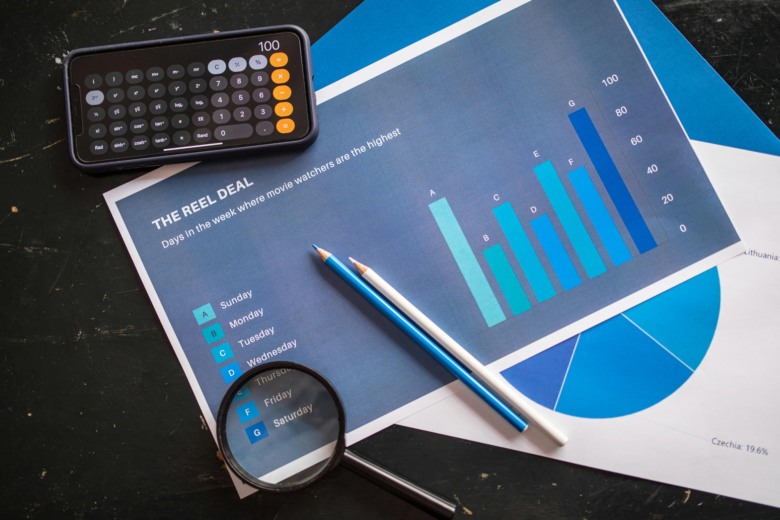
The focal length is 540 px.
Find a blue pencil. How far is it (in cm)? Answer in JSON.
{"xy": [420, 338], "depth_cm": 31.7}
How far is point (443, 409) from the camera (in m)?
0.319
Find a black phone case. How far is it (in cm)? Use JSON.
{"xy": [198, 153], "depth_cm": 31.9}
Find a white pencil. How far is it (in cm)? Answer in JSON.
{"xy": [462, 355], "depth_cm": 31.5}
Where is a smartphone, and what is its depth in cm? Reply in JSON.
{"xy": [189, 97], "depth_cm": 32.3}
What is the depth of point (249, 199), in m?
0.328
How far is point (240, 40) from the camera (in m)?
0.324
